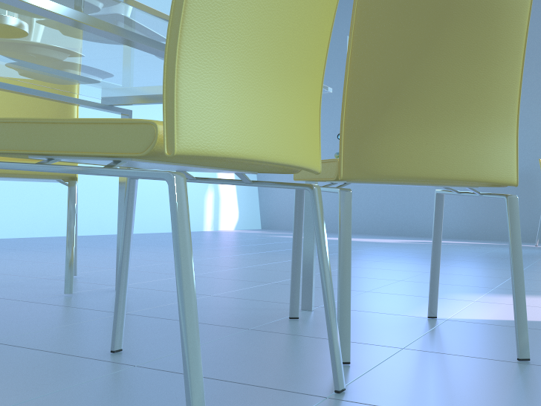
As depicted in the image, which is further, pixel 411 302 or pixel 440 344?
pixel 411 302

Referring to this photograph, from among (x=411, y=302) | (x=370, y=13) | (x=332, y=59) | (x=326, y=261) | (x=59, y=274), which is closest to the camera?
(x=326, y=261)

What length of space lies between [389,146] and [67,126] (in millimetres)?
625

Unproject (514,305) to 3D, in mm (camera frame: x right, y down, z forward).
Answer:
(464, 194, 1230)

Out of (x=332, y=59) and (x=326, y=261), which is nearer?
(x=326, y=261)

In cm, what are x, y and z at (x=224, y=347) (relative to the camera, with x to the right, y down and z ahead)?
(-9, 28, 128)

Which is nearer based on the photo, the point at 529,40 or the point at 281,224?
the point at 529,40

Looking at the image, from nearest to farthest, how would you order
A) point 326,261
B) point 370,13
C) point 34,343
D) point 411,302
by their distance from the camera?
point 326,261 < point 370,13 < point 34,343 < point 411,302

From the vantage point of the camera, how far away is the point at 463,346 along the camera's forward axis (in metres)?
1.34

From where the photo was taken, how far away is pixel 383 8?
1171mm

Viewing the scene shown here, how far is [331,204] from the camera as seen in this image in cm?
662

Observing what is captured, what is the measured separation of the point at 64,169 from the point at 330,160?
2.05 feet

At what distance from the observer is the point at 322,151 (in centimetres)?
667

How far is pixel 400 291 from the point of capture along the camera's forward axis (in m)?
2.18

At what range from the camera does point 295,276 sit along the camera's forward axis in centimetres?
160

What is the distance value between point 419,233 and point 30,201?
3475 millimetres

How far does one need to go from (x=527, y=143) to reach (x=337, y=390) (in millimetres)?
5294

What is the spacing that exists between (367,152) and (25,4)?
2.03 ft

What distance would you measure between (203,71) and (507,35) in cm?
72

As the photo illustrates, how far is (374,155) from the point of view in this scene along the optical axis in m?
1.21

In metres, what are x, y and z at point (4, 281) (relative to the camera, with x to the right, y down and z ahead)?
(-0.86, 0.25, 2.19)

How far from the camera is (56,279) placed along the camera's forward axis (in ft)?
7.51

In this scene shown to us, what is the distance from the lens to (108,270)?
8.56 ft
